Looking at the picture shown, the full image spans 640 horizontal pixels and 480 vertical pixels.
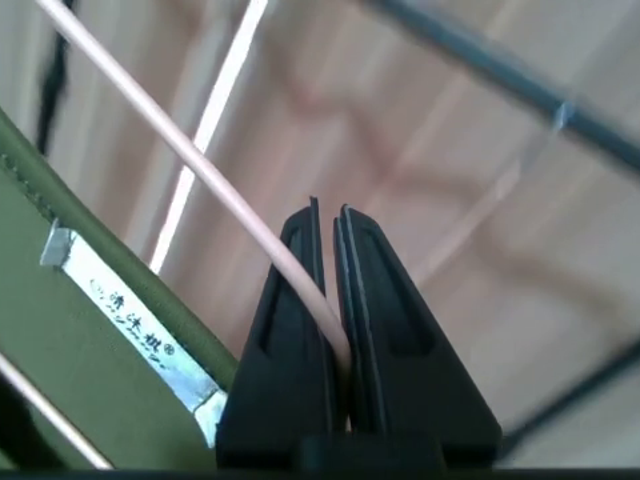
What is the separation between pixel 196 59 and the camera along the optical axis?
0.594 m

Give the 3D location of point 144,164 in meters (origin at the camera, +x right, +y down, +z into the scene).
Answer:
(-0.297, -0.127, 0.715)

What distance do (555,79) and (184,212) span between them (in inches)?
23.14

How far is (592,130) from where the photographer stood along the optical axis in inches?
19.77

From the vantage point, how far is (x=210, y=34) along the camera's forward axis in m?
0.577

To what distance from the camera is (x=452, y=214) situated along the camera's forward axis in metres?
0.601

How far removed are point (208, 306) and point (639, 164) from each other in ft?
2.350

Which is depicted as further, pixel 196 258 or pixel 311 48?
pixel 196 258

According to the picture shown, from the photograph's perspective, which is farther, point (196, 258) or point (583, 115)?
point (196, 258)

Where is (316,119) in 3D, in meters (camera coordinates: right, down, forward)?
(-0.004, -0.169, 0.606)

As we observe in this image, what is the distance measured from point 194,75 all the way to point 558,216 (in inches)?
20.76

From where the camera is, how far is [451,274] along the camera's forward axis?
0.646 meters

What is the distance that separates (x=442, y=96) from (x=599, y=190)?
0.717 feet

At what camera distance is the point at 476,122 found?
530mm

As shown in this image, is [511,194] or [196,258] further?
[196,258]

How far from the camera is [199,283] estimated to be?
0.832 metres

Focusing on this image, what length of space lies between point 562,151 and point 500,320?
261 mm

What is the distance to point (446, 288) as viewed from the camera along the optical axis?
2.162ft

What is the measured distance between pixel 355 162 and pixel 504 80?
21.0cm

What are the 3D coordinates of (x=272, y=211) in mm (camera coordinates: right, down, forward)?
(-77, -46, 707)

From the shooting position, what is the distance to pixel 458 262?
0.633 meters
